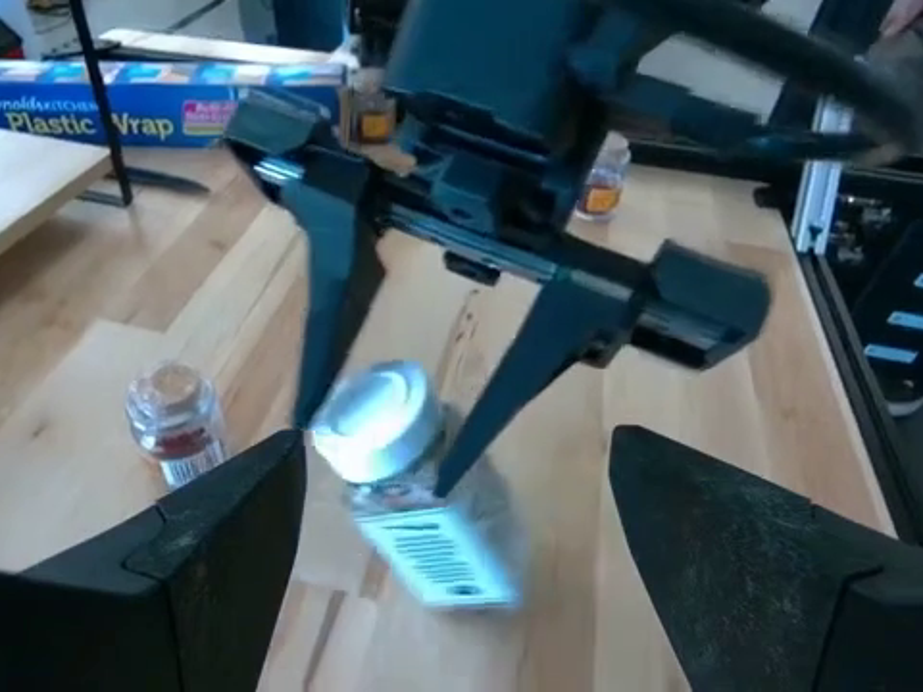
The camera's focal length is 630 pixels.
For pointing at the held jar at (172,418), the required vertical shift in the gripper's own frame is down.
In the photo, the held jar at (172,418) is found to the left of the gripper.
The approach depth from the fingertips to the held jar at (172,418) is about 14.6 cm.
